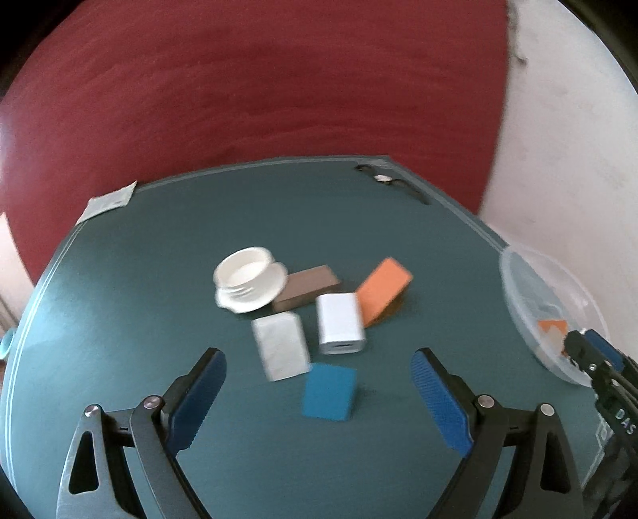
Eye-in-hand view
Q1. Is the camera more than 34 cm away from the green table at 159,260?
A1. Nope

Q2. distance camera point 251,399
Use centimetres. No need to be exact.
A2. About 15 cm

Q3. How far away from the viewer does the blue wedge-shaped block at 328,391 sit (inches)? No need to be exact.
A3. About 6 in

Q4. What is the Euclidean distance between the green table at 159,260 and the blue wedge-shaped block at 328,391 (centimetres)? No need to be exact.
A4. About 24 cm

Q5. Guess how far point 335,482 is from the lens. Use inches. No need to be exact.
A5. About 4 in

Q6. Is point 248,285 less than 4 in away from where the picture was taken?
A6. Nope

